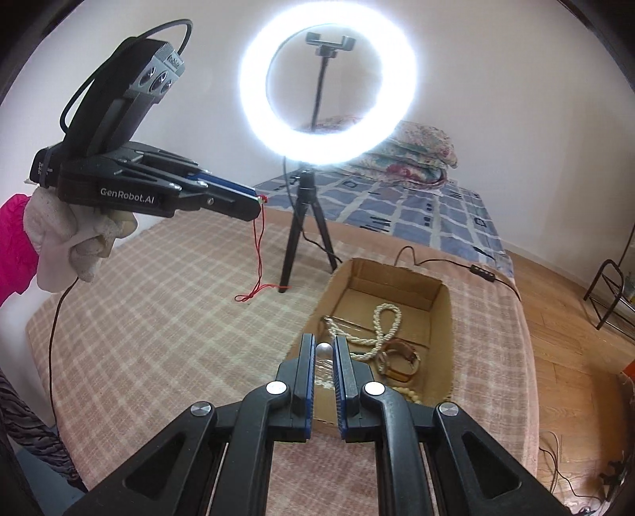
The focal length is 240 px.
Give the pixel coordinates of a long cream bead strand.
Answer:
[383, 325]

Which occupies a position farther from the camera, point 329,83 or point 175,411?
point 329,83

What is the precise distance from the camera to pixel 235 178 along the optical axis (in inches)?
34.06

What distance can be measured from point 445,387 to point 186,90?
2.984 ft

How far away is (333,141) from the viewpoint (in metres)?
0.30

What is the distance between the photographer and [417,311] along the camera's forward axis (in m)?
0.38

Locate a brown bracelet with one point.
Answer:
(401,359)

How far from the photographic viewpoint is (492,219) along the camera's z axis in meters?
1.30

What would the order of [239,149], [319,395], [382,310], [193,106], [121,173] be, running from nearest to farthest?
[121,173]
[319,395]
[382,310]
[193,106]
[239,149]

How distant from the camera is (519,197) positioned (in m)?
1.13

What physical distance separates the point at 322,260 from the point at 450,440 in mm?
457

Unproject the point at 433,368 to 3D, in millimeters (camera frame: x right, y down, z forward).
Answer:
(146, 117, 272)

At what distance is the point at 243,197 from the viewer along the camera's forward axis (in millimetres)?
154

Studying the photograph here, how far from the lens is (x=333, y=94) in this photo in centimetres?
124.3

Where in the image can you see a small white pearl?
[324, 349]

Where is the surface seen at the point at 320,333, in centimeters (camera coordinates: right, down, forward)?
(0.1, 7.6, 32.1)

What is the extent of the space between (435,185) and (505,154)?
69.4 cm

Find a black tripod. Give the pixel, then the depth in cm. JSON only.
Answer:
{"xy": [305, 192], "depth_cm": 36.6}

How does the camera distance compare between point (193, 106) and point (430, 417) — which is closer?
point (430, 417)

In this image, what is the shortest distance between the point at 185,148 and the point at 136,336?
1.952ft

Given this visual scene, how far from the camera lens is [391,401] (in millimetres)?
68
